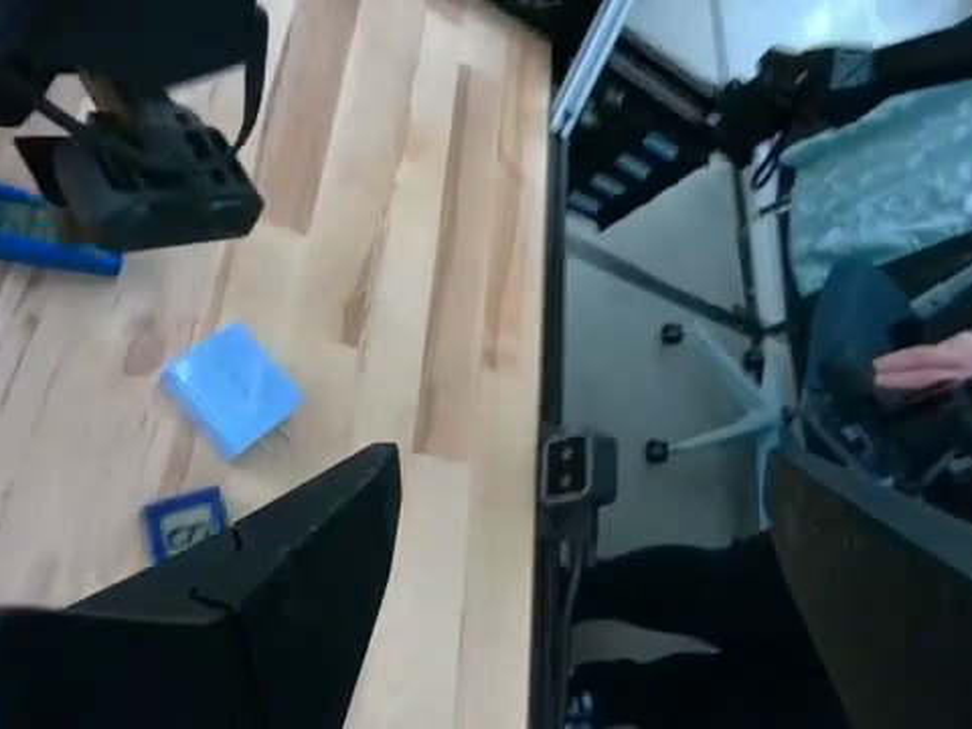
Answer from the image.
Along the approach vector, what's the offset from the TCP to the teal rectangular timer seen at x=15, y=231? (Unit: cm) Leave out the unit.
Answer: 21.3
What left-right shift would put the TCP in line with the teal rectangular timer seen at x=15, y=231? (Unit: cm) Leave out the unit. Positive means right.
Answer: -24.9
